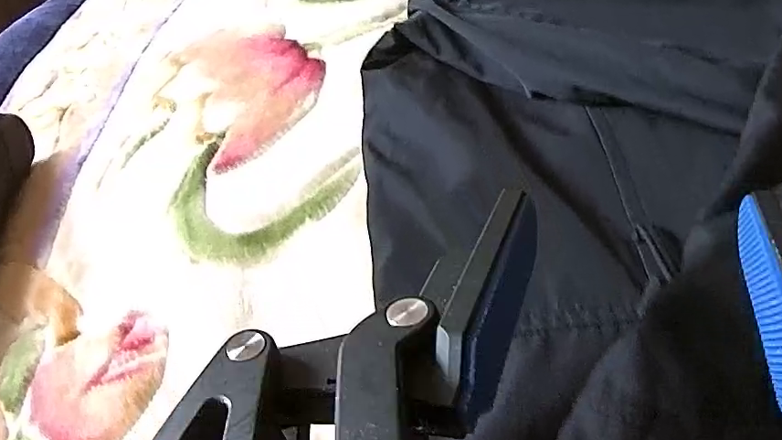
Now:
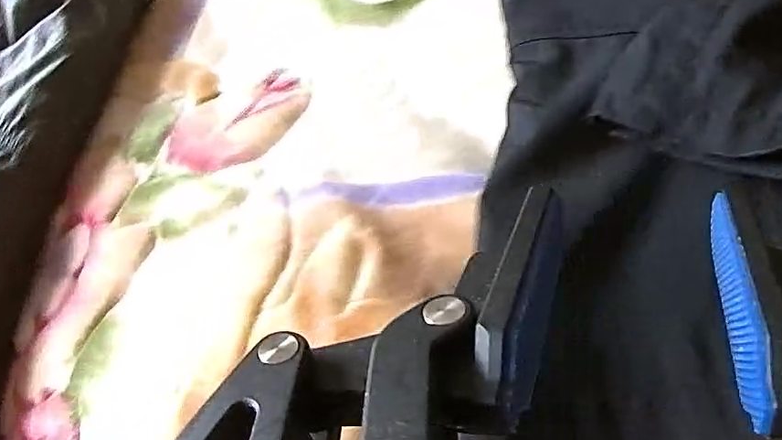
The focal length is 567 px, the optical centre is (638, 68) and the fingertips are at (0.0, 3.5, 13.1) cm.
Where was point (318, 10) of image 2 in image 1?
[175, 234]
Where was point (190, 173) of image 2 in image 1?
out of view
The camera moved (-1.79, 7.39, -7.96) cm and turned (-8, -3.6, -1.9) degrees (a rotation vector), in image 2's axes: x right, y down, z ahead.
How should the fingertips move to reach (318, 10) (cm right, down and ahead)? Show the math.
Same point in image 1: (175, 234)
Lens distortion: too large to triangulate
Estimated depth ≈ 28.7 cm
Right of the camera ≈ -18.4 cm
Down from the camera ≈ -3.3 cm
From the fingertips = (right, down, depth) - fingertips = (-18.4, -3.3, 28.7) - (0.0, 3.5, 13.1) = (-18.4, -6.8, 15.6) cm
Would closing now pinch that exact spot? no
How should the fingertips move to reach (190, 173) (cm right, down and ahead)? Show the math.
Same point in image 1: out of view, so can't triangulate
Estimated depth ≈ 19.1 cm
Right of the camera ≈ -20.0 cm
Down from the camera ≈ 4.7 cm
From the fingertips = (right, down, depth) - fingertips = (-20.0, 4.7, 19.1) - (0.0, 3.5, 13.1) = (-20.0, 1.2, 6.0) cm
Would closing now pinch that exact spot? no
